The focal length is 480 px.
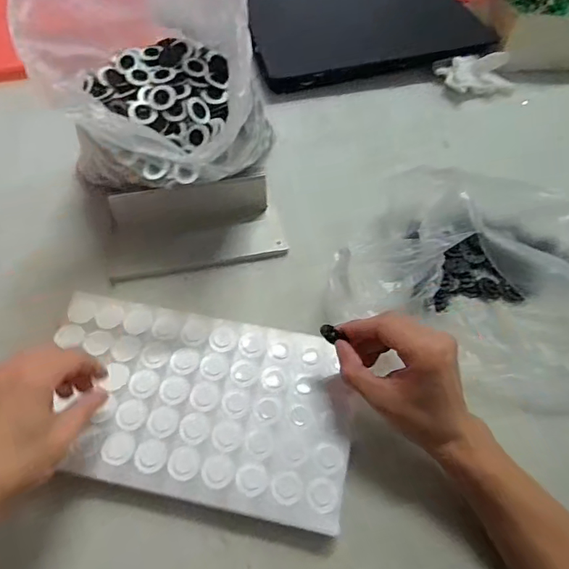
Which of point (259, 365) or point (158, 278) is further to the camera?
point (158, 278)

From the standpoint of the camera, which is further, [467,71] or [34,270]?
[467,71]

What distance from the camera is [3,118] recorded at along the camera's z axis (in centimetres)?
65.5

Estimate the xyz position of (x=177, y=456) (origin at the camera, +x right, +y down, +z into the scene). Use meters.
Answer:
(-0.089, 0.141, 0.403)

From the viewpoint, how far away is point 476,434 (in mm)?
375

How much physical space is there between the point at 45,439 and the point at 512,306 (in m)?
0.44

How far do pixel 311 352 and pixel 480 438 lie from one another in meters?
0.16

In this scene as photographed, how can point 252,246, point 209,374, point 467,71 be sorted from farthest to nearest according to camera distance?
point 467,71 → point 252,246 → point 209,374

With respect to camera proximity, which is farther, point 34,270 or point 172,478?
point 34,270

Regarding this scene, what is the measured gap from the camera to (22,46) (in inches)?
13.25

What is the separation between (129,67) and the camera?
18.95 inches

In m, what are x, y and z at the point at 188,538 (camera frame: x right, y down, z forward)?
(-0.076, 0.201, 0.388)

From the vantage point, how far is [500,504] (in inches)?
14.44

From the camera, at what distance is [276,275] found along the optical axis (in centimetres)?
52.1

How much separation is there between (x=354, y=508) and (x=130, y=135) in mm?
348

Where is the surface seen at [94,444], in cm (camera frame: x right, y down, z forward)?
(-15.8, 13.3, 40.5)

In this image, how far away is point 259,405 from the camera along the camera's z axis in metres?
0.43

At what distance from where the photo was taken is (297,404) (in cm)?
42.8

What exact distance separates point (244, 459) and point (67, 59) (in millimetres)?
364

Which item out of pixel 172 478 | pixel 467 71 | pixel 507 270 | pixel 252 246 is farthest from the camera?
pixel 467 71

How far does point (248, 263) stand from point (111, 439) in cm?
23.1

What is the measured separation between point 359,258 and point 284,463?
20.8 centimetres

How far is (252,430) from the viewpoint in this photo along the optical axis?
0.42m
